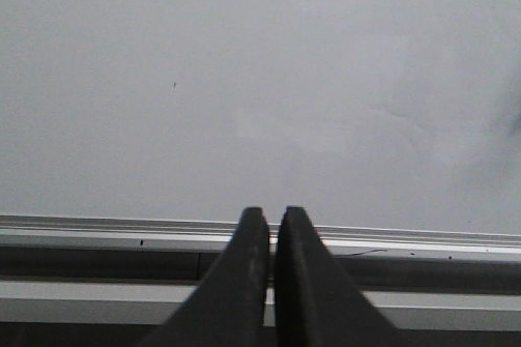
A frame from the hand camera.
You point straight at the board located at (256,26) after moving eight millimetres left and fourteen millimetres up.
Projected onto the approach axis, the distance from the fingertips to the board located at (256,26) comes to one hundred sixty-six millimetres.
